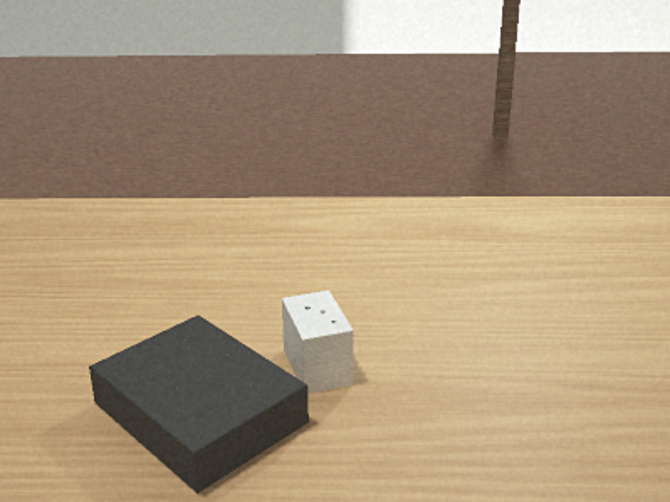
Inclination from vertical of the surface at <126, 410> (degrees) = 1
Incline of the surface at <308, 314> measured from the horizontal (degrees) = 0
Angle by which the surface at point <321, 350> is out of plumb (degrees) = 0
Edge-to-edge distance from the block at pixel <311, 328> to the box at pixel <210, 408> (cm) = 2.0
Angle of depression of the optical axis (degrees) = 28
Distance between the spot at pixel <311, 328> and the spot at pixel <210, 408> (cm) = 10.3
